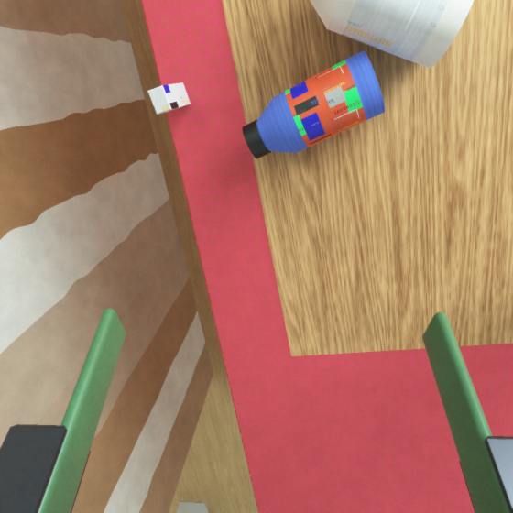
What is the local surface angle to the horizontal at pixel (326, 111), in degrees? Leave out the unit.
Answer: 4
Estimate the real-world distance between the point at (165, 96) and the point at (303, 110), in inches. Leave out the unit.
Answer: 4
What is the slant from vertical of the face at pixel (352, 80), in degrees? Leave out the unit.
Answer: 65
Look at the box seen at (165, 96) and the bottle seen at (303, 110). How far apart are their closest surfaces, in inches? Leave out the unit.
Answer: 2
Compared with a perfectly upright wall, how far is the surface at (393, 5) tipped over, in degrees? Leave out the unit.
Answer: 78
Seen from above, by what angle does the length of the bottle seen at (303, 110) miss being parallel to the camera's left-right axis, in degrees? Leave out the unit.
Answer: 26
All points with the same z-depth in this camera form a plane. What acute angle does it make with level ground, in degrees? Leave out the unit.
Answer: 28
